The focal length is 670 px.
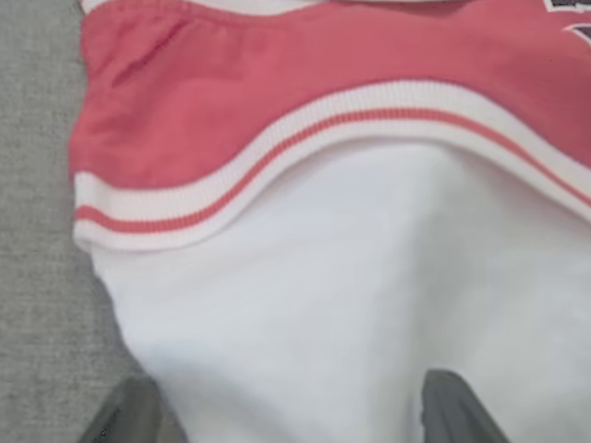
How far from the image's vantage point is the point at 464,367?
0.117m

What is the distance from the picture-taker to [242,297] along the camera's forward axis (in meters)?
0.114

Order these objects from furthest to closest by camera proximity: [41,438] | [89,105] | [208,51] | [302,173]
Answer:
1. [208,51]
2. [89,105]
3. [302,173]
4. [41,438]

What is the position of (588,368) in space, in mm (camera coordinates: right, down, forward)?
(56, 28, 124)

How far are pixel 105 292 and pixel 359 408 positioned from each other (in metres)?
0.058

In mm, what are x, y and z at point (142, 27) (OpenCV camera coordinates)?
(-36, -45, 167)

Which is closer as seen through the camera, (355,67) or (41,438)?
(41,438)

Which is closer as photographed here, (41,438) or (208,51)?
(41,438)

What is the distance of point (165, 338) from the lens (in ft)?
0.363

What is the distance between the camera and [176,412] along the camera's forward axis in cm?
10.7

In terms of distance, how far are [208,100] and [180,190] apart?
31mm

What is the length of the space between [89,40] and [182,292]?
0.081 meters

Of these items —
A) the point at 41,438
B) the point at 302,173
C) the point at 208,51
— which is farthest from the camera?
the point at 208,51

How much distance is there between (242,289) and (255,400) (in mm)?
21

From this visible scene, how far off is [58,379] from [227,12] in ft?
0.354

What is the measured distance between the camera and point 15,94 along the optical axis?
16.0 cm

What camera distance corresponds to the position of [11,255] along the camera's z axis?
0.130m

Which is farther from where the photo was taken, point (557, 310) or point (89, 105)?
point (89, 105)

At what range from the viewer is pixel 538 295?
0.129 m

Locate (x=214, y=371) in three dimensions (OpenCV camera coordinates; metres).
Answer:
(-0.013, 0.024, 0.105)

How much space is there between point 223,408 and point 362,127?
5.9 centimetres

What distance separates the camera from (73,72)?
6.66 inches

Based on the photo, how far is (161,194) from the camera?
0.139 m
